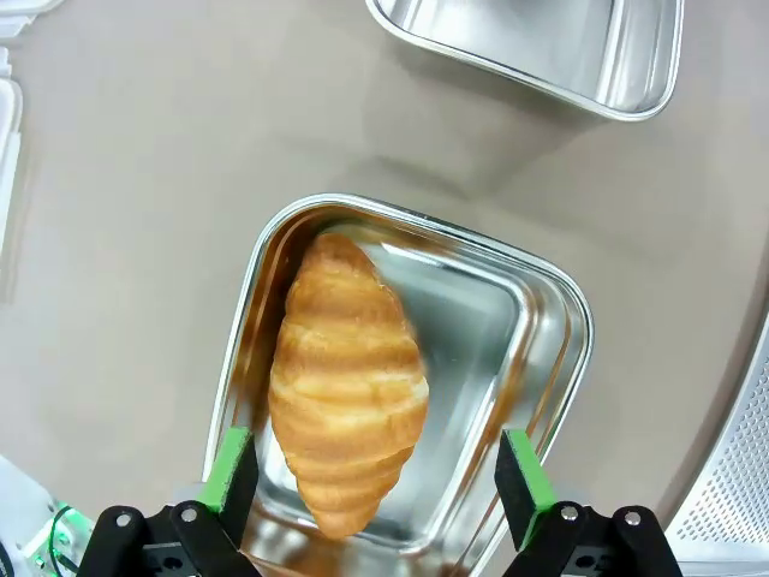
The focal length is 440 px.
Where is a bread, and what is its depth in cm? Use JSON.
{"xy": [347, 385], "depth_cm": 16.8}
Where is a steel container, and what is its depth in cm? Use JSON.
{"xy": [565, 325], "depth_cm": 16.0}
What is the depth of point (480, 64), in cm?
13.1
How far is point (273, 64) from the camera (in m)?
0.19
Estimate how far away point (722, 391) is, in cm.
20.2
